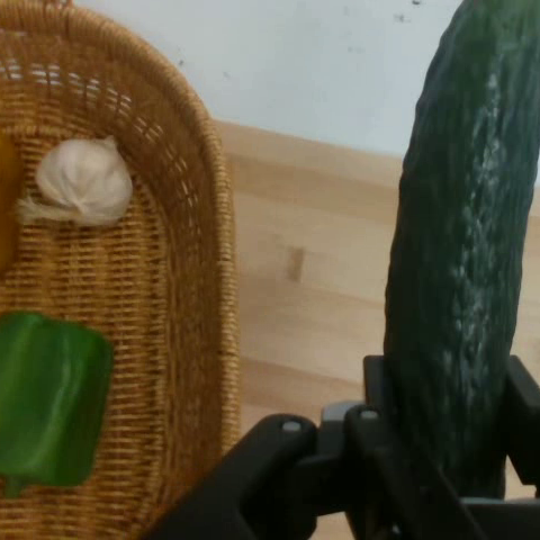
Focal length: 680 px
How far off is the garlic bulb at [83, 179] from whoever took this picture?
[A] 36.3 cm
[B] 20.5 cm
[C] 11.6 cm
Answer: [A]
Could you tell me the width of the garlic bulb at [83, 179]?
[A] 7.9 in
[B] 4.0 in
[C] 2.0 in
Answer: [C]
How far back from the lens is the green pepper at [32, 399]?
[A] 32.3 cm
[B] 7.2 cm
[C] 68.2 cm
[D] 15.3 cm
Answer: [A]
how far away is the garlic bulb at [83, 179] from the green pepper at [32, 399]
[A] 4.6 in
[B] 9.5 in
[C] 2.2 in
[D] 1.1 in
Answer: [A]
